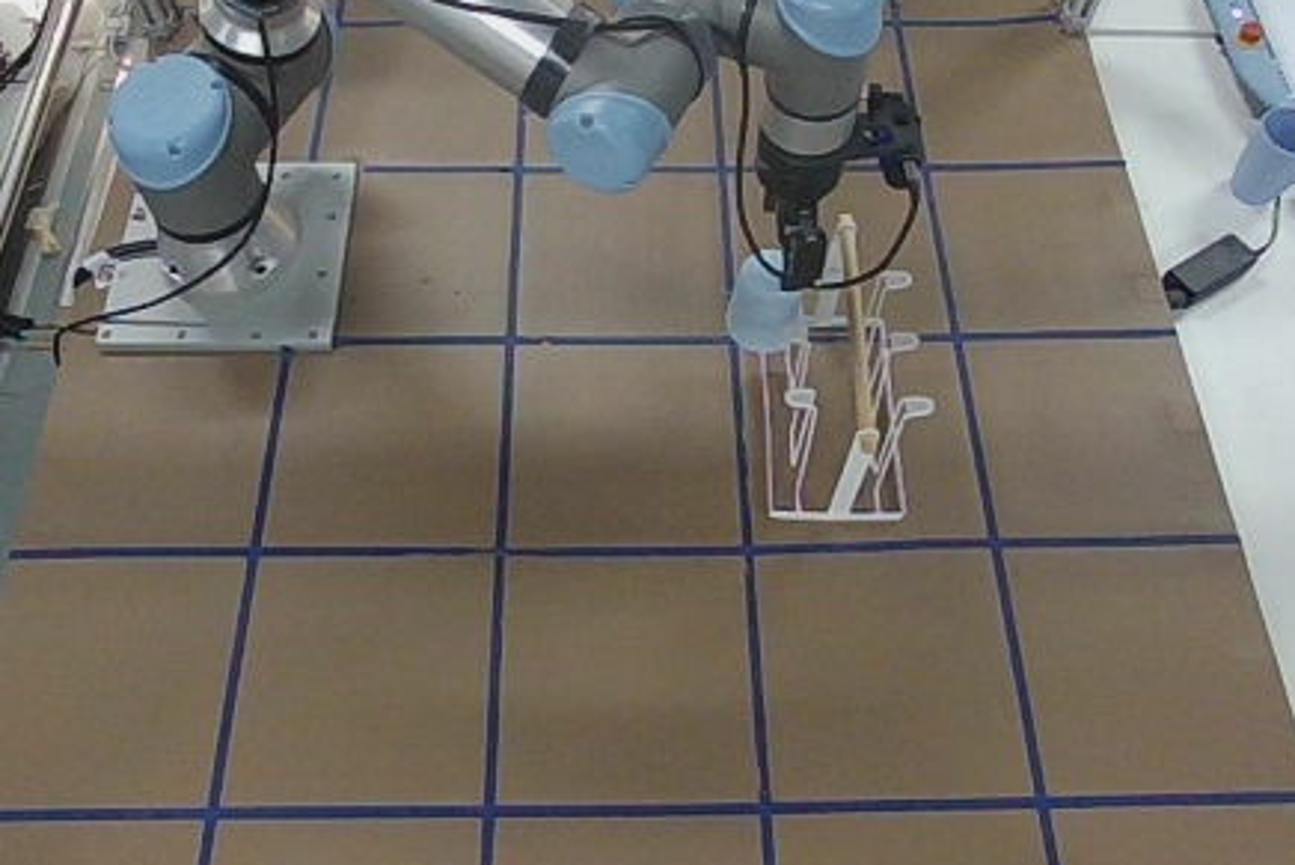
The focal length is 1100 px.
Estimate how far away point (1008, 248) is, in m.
1.237
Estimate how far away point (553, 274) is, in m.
1.226
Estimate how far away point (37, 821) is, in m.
0.947
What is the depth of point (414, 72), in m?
1.384
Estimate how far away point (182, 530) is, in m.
1.076
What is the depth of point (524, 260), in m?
1.236
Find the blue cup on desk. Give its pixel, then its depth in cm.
(1284, 141), 131.0 cm
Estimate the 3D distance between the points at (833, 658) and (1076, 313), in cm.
48.5
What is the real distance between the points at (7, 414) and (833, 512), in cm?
166.5
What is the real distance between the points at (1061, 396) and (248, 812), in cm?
88.5
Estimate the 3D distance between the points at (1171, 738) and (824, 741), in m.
0.308
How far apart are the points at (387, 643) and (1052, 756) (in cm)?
60.6
